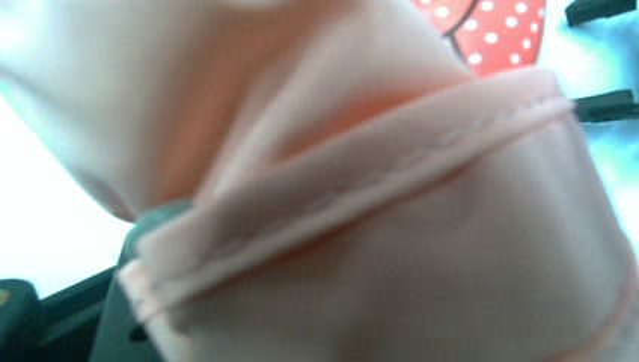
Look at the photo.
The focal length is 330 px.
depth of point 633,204 Maybe 0.243m.
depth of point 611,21 Maybe 0.280m.
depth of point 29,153 Maybe 0.252m.
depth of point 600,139 Maybe 0.256m.
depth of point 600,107 Maybe 0.226m.
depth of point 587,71 Maybe 0.271m.
